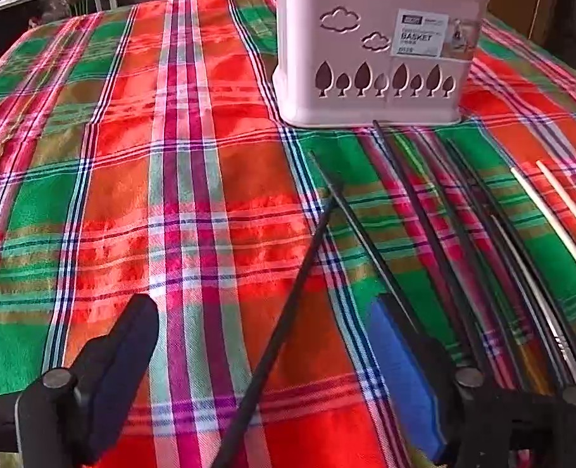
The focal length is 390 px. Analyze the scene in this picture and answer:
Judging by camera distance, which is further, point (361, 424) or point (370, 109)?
point (370, 109)

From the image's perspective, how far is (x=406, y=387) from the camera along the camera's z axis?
0.085m

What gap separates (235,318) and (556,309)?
0.547 feet

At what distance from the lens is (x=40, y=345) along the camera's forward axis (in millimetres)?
149

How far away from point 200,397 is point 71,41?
1.479 feet

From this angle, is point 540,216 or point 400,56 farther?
point 400,56

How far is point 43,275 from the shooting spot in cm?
17.5

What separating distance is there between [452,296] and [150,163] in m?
0.191

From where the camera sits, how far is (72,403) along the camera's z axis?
0.066 m

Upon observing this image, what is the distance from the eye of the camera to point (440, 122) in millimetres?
278

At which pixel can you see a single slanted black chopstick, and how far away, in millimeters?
[269, 357], 157 millimeters

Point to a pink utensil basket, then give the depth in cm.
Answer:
(373, 34), 22.3 cm

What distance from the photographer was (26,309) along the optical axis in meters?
0.161

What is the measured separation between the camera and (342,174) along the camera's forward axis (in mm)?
233

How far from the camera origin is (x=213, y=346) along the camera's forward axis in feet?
0.523

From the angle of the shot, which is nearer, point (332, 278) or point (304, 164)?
point (332, 278)

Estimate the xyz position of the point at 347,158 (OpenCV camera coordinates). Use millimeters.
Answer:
(38, -48, 243)

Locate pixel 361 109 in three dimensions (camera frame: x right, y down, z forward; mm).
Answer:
(53, -89, 266)

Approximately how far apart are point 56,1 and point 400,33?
119.3cm
